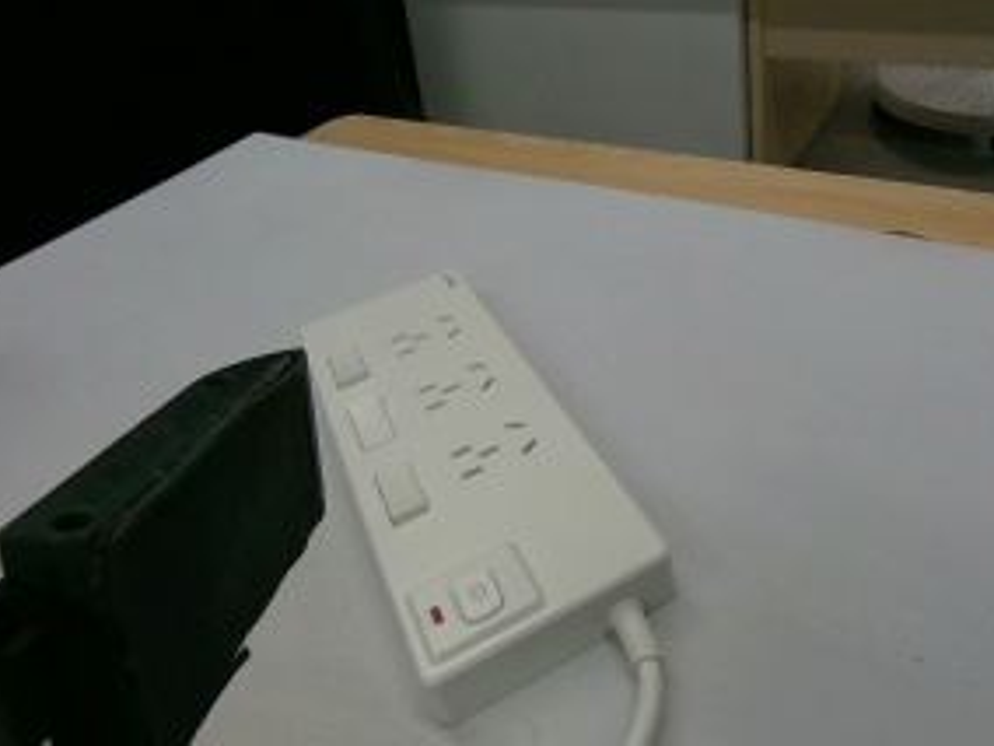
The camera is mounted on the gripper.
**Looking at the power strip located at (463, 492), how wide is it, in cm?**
approx. 8.3 centimetres

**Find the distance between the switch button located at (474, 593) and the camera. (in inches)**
approx. 9.4 inches

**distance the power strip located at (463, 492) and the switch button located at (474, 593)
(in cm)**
approx. 4.5 centimetres

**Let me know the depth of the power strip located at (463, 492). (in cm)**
approx. 27.4 centimetres

